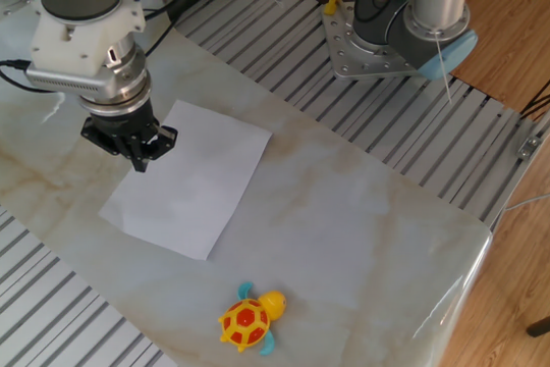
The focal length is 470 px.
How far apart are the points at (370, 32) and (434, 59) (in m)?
0.175
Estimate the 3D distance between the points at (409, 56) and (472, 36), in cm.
11.3
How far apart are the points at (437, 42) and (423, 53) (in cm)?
4.0
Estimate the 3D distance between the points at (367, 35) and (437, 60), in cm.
18.9
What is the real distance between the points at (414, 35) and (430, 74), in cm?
8.5
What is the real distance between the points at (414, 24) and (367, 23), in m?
0.148
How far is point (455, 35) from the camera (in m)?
0.823
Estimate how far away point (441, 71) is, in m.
0.895
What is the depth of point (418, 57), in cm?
88.1
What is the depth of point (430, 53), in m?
0.858
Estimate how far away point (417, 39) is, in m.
0.844
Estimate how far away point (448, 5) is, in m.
0.759
